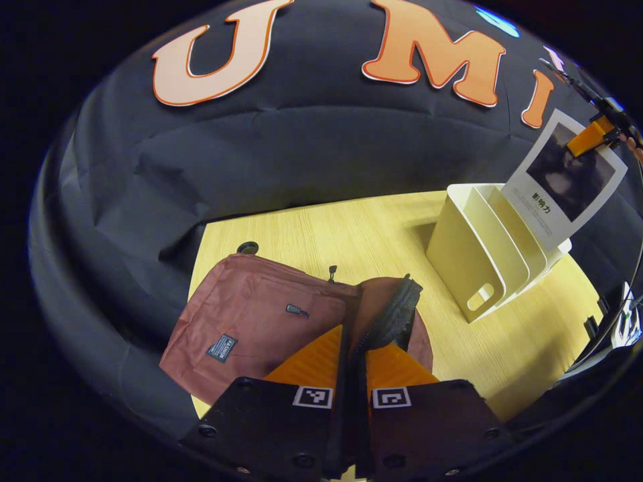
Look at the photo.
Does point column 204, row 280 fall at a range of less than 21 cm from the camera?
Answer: Nope
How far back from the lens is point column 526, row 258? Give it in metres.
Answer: 0.292 m
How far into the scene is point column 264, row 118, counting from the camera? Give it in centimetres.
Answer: 36.0 cm
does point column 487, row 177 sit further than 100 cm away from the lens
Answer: Nope
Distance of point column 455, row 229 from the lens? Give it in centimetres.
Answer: 35.4 cm
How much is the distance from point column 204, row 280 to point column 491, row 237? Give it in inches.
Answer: 21.9 in
